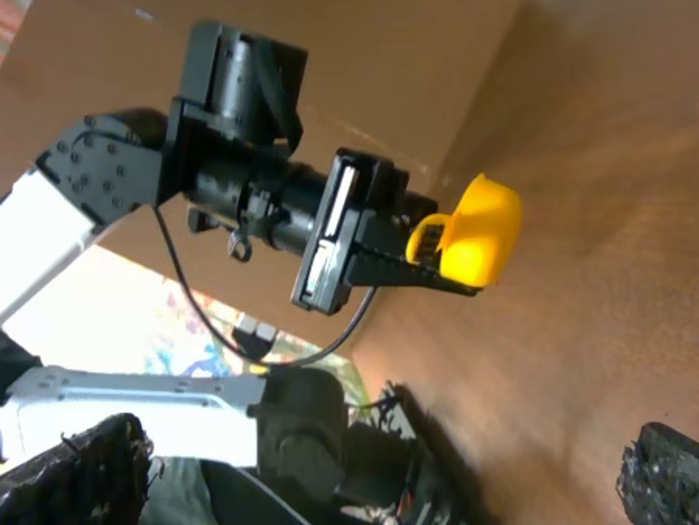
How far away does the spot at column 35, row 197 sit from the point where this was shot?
Approximately 338 mm
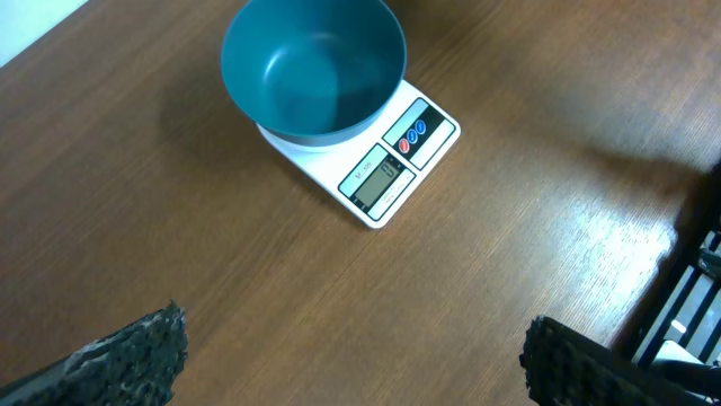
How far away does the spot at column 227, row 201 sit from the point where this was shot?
Approximately 402 mm
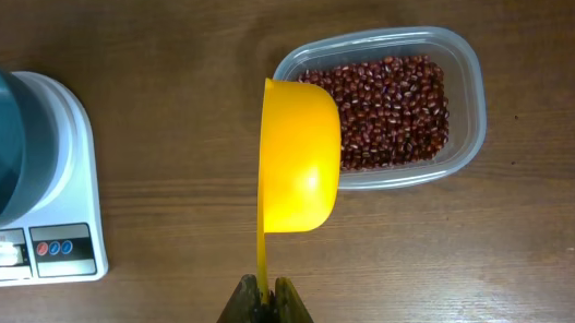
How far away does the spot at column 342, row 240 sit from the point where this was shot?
Approximately 352 mm
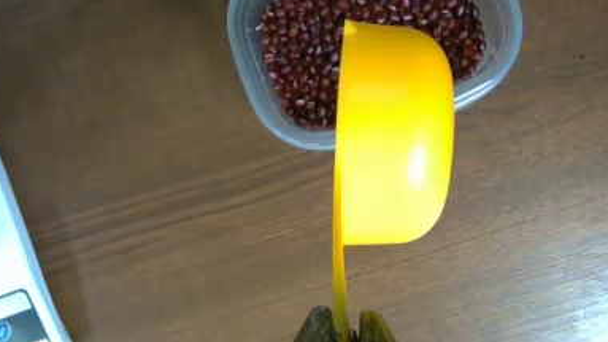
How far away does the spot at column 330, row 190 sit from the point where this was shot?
Approximately 368 mm
